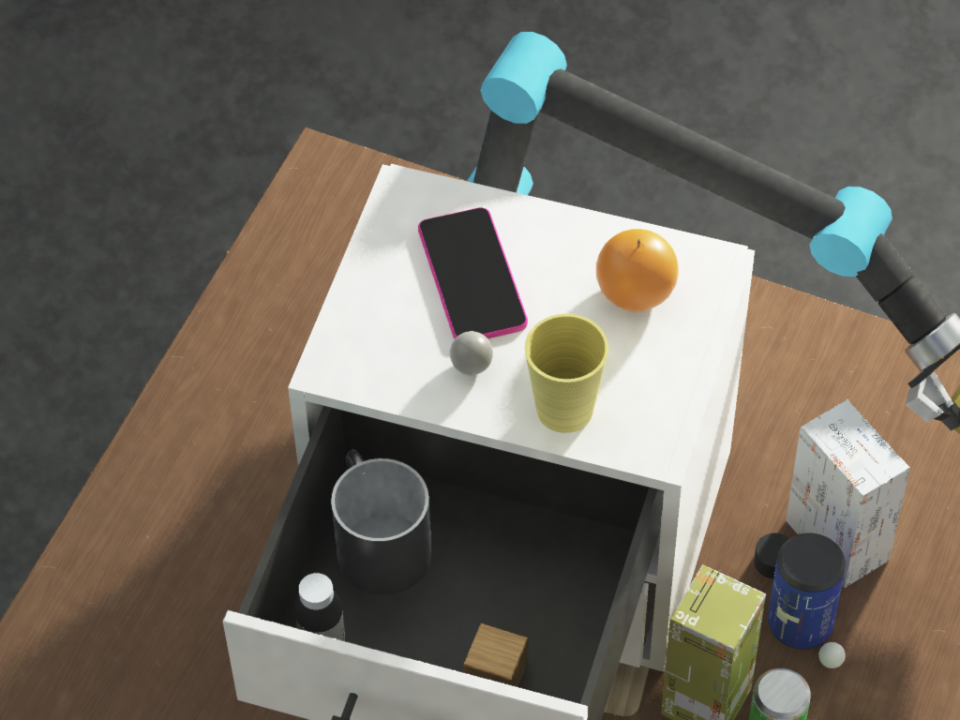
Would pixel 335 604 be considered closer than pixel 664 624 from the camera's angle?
Yes

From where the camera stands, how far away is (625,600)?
231.0cm

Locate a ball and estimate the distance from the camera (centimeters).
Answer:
[832,654], 256.2 centimeters

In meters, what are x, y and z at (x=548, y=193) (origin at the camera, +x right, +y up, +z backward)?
(0.110, 0.265, -4.130)

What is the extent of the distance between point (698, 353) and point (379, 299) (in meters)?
0.30

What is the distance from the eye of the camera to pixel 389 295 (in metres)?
2.42

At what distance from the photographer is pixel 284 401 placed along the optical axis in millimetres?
2775

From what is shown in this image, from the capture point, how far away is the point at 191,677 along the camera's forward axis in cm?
258.4

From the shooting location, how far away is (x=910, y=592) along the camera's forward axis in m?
2.63

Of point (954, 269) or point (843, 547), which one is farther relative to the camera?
point (954, 269)

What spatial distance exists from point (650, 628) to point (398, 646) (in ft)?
1.03

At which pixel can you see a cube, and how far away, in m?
(497,655), 2.335 m

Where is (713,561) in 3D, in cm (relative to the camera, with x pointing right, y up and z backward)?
(23.9, -20.6, -265.4)

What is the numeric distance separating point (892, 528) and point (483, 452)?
44.7 cm

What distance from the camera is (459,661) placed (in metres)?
2.38

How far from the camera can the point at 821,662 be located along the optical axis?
8.438 ft

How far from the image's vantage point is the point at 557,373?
2.34 meters

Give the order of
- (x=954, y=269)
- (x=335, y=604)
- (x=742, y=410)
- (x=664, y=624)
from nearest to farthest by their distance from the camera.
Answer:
1. (x=335, y=604)
2. (x=664, y=624)
3. (x=742, y=410)
4. (x=954, y=269)

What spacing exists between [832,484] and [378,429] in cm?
45.2
